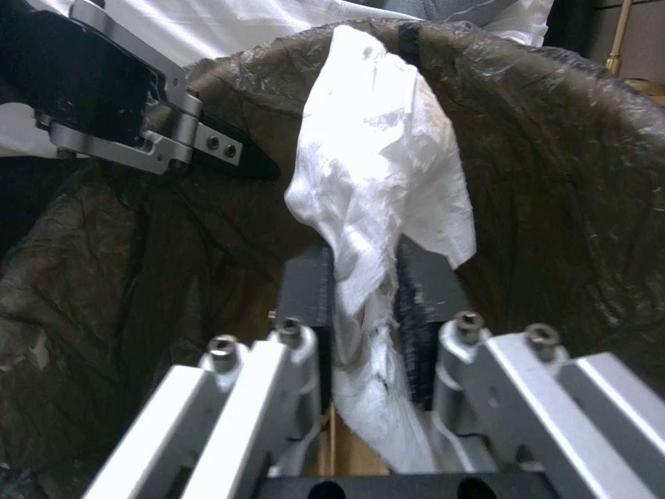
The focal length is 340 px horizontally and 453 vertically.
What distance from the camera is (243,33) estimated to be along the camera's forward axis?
1.548 ft

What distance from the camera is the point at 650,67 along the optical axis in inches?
31.82

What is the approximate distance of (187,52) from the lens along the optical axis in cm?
43.3
